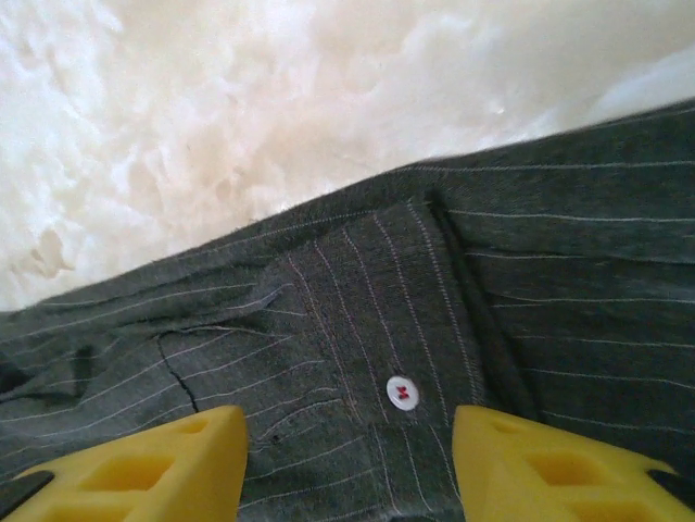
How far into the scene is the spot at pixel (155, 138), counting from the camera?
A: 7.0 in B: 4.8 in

A: 7.0 in

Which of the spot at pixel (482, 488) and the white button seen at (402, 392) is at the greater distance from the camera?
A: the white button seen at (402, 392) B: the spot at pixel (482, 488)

A: the white button seen at (402, 392)

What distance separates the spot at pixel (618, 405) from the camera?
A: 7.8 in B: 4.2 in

B: 4.2 in

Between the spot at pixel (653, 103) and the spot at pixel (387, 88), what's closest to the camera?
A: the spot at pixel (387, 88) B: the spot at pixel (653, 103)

B: the spot at pixel (653, 103)

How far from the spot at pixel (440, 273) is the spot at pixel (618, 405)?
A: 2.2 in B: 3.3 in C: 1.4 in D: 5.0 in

A: 2.2 in

